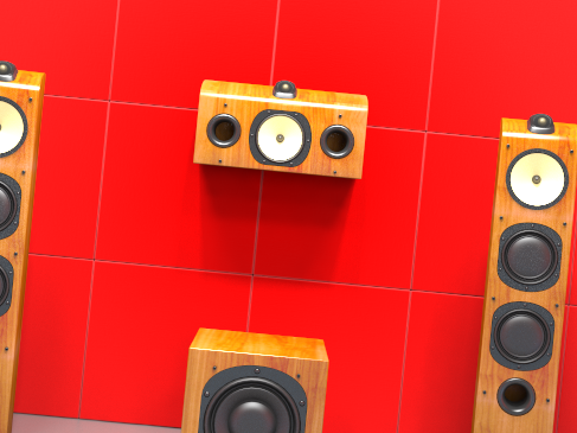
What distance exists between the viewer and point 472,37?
10.8 feet

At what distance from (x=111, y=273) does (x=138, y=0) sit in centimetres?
86

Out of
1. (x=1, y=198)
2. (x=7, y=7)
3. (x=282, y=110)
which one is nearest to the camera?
(x=1, y=198)

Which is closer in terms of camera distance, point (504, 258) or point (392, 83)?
point (504, 258)

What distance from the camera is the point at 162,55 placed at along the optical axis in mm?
3276

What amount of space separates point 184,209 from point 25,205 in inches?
25.5

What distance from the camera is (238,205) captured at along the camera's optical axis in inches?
130

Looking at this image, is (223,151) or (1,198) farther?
(223,151)

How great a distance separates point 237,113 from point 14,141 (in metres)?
0.65

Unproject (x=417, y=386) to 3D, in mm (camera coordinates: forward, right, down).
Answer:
(3322, 406, 531)

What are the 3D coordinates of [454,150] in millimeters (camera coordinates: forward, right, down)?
(3296, 522, -209)

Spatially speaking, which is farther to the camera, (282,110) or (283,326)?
(283,326)

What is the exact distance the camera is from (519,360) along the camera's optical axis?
2796 millimetres

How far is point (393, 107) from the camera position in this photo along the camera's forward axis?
329 centimetres

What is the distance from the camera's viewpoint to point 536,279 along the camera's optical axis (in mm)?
2782

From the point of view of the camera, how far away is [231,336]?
2.94 meters

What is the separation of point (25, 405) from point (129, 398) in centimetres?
33

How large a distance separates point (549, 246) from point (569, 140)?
0.28 m

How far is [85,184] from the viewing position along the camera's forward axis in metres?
3.29

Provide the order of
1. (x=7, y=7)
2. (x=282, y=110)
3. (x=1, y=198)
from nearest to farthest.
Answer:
(x=1, y=198) → (x=282, y=110) → (x=7, y=7)

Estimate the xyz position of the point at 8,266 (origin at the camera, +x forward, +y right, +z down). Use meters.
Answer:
(2.76, -0.73, 0.13)

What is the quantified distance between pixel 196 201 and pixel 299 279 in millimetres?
406

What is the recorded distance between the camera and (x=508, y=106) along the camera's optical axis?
10.8 ft
